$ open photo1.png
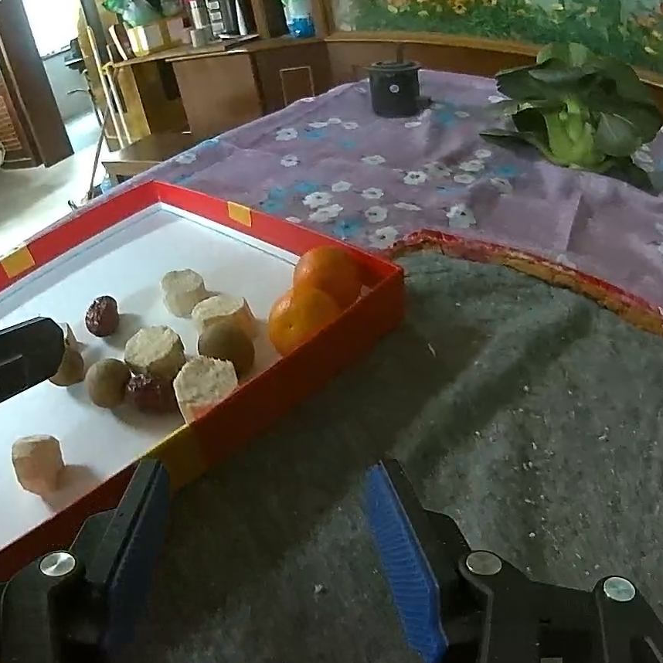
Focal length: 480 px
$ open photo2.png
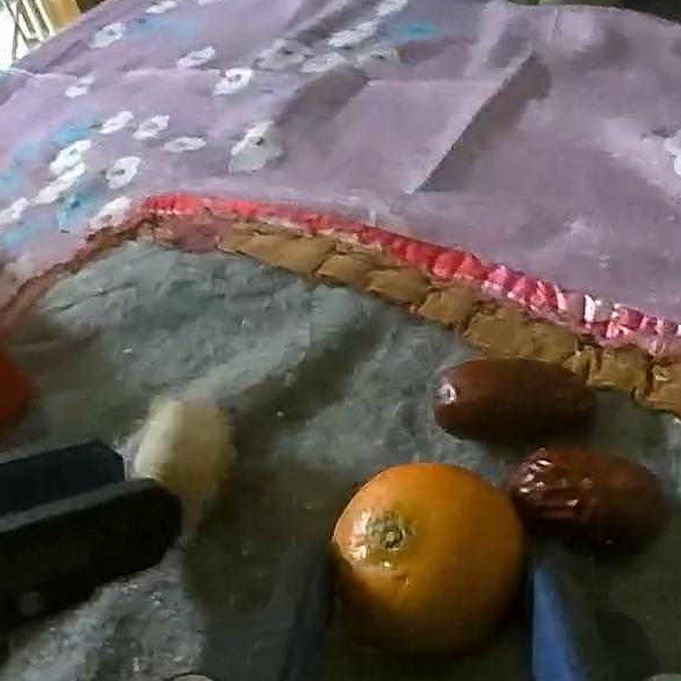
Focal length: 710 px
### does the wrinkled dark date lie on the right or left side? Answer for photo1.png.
left

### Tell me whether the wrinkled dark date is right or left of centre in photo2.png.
right

